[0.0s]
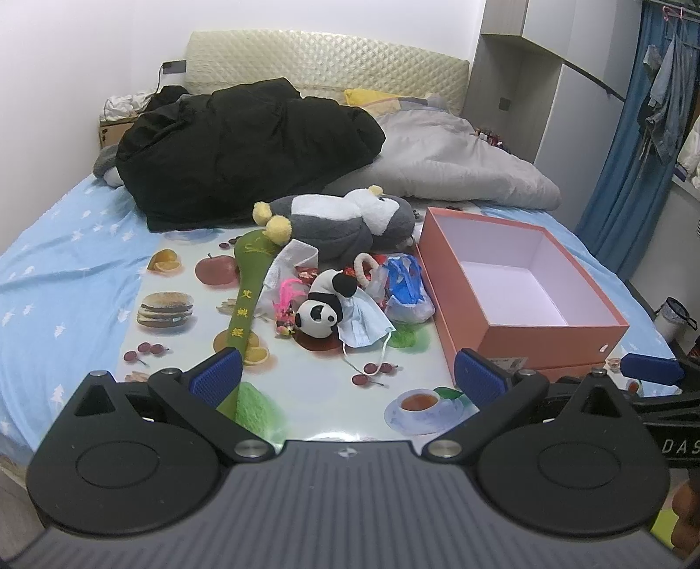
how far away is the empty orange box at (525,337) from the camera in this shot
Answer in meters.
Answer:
approx. 0.379 m
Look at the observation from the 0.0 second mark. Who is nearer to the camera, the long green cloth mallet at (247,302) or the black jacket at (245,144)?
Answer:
the long green cloth mallet
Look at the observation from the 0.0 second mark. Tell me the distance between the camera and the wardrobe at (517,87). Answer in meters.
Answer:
approx. 1.802 m
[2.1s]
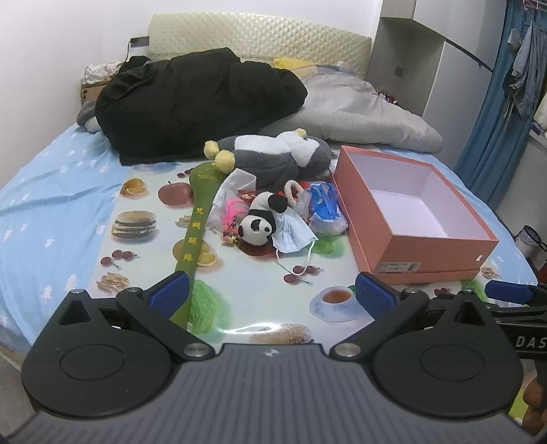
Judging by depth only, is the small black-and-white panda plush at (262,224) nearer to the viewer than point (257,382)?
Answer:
nope
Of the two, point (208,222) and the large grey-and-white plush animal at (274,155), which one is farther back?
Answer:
the large grey-and-white plush animal at (274,155)
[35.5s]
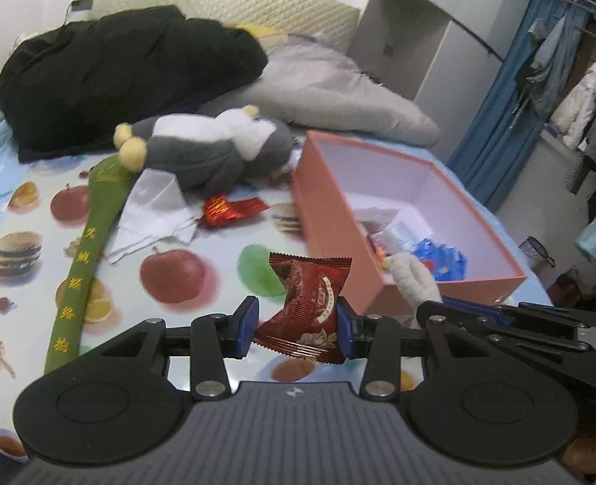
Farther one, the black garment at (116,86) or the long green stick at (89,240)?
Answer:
the black garment
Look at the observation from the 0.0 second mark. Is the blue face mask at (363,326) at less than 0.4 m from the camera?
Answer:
nope
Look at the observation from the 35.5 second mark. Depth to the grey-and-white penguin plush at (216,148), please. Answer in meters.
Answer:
approx. 0.415 m
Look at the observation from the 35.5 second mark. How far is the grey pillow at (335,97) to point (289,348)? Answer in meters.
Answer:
approx. 0.744 m
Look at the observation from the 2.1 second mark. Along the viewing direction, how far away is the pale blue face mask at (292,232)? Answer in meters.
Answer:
approx. 0.493 m
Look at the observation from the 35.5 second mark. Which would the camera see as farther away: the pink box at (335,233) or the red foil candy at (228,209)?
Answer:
the red foil candy
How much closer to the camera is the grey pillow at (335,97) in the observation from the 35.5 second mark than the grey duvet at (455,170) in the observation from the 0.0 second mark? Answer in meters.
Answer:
0.149 m
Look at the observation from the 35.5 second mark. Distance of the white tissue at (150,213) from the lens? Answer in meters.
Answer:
approx. 0.369 m
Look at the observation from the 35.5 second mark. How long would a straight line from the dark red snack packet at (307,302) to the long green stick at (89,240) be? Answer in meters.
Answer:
approx. 0.292 m
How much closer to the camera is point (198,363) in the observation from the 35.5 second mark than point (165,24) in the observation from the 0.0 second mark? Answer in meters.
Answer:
1.260 m
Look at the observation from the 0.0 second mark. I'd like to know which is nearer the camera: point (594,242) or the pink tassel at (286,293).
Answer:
the pink tassel at (286,293)
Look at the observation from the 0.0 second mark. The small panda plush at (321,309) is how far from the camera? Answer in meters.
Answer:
approx. 0.450 m
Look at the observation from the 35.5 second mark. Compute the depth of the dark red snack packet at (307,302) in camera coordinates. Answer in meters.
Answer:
approx. 0.144 m
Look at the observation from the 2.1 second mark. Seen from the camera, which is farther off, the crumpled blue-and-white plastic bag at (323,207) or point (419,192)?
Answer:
point (419,192)
